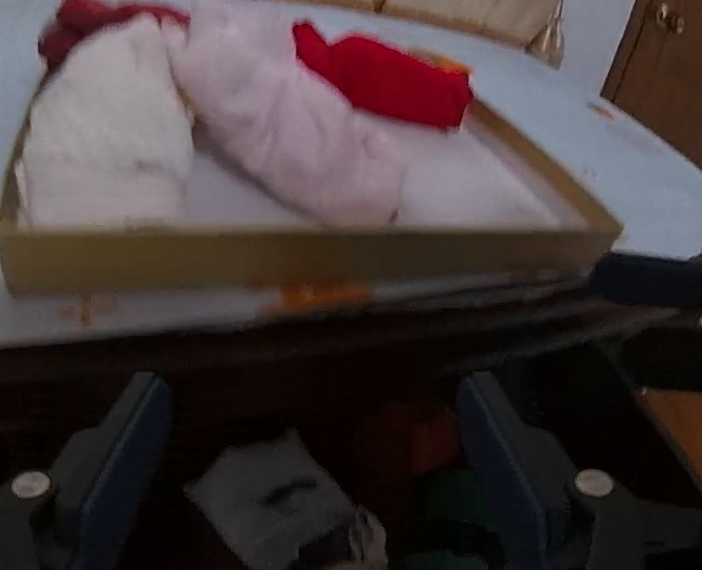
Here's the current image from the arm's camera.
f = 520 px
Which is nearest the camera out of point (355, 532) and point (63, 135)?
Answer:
point (63, 135)
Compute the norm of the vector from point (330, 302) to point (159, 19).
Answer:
19.5 cm
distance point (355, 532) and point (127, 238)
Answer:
20.4 cm
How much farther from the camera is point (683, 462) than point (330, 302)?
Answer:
9.3 cm
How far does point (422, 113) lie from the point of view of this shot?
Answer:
35.5 cm
